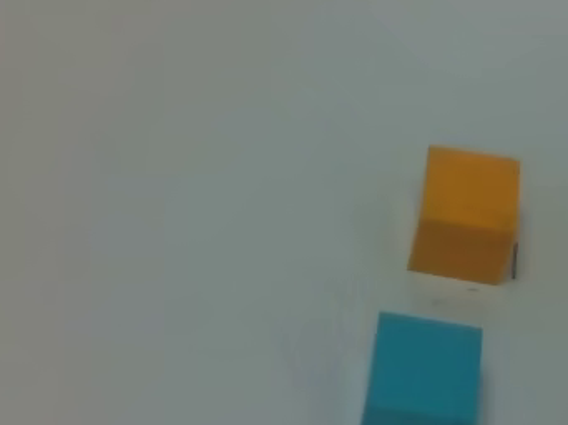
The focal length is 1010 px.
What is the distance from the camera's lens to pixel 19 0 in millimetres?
523

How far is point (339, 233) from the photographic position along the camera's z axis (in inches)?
17.40

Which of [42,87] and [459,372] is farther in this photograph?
[42,87]

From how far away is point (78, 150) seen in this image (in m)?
0.464

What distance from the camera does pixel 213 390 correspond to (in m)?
0.391

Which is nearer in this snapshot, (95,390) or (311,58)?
(95,390)

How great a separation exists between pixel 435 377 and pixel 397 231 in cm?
10.0

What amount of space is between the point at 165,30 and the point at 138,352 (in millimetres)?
186

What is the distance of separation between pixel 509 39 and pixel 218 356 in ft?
0.797

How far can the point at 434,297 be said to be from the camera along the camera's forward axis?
0.423 m

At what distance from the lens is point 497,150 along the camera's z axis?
47.8 centimetres

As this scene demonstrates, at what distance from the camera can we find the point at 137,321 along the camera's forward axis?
0.409 metres

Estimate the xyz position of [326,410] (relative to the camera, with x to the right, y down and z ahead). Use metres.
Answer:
(0.016, 0.076, 0.387)

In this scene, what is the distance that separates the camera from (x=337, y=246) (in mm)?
437

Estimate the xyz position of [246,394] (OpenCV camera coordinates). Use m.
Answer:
(-0.014, 0.070, 0.390)

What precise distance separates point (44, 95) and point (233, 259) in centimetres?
12.7

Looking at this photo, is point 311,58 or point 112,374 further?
point 311,58

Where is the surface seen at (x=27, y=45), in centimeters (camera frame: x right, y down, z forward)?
(-12.1, -7.9, 50.4)

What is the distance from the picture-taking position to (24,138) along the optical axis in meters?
0.466

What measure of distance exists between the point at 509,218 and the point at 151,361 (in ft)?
0.501

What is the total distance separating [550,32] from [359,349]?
0.748 feet
